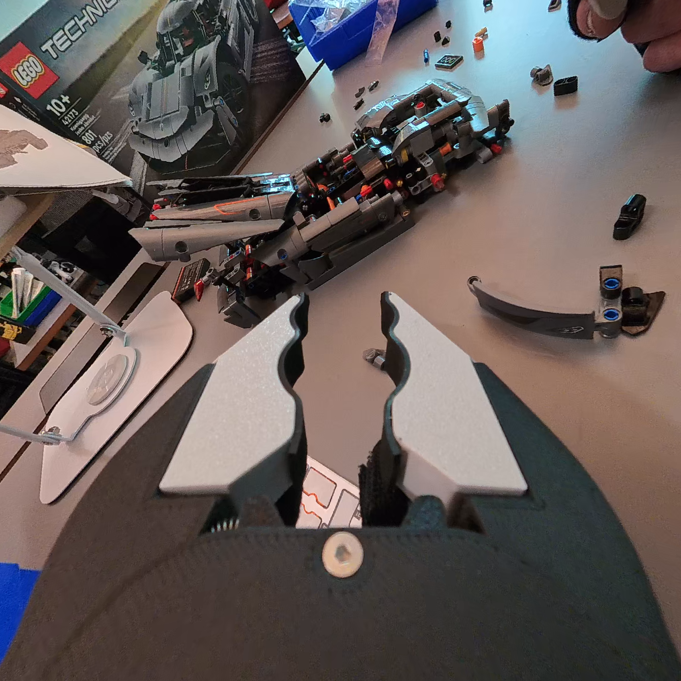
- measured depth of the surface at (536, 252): 7in
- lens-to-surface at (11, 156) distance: 13in
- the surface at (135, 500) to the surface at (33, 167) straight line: 16in
